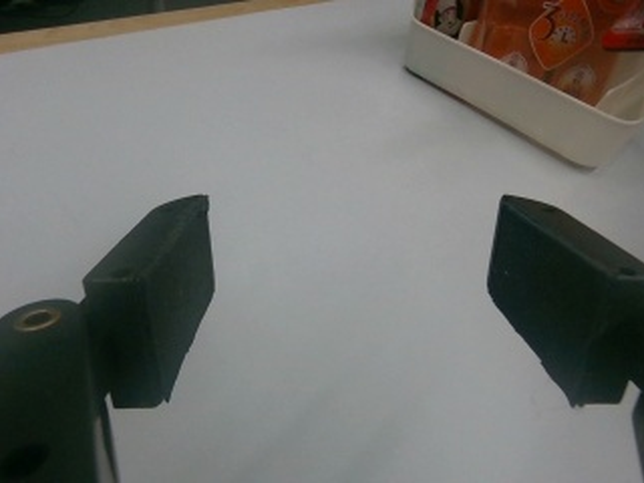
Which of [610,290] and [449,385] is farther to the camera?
[449,385]

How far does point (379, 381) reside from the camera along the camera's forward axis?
0.203 metres

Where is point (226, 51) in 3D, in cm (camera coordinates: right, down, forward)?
(-8.9, -17.7, 40.6)

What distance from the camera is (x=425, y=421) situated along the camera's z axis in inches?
7.63

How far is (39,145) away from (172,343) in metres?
0.251

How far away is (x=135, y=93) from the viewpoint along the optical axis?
33.0 cm

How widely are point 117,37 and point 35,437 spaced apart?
0.417m

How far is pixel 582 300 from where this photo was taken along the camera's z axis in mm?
78

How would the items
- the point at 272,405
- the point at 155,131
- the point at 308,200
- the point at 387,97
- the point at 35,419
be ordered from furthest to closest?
the point at 387,97 → the point at 155,131 → the point at 308,200 → the point at 272,405 → the point at 35,419

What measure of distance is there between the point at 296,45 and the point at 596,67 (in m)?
0.282

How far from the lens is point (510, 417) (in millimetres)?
203

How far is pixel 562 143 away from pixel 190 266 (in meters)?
0.367

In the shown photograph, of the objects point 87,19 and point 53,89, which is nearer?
point 53,89

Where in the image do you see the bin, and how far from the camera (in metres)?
(546, 105), 0.356 metres

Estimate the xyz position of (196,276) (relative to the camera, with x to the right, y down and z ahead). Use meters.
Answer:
(-0.027, 0.008, 0.095)

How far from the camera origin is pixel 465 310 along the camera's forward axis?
0.242 metres

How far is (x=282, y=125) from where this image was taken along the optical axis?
336 millimetres

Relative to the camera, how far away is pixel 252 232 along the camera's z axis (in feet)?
0.830
